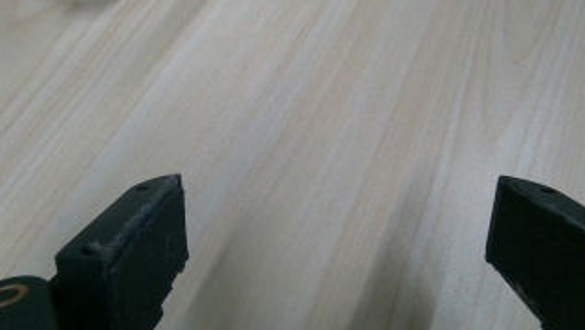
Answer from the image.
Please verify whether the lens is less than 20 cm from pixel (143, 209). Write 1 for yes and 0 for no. 1
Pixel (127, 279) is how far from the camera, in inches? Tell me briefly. The z-distance from the camera to pixel (127, 279) is 2.6 in.
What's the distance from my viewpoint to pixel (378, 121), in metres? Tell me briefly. The estimated depth of pixel (378, 121) from the camera is 0.146 m.
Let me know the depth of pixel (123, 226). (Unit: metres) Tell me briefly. In this image, the depth of pixel (123, 226) is roughly 0.070 m.
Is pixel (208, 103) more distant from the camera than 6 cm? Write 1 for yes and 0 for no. 1
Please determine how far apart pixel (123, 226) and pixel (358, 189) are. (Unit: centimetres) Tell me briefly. The vector from pixel (123, 226) to pixel (358, 189) has a length of 8.2 cm.
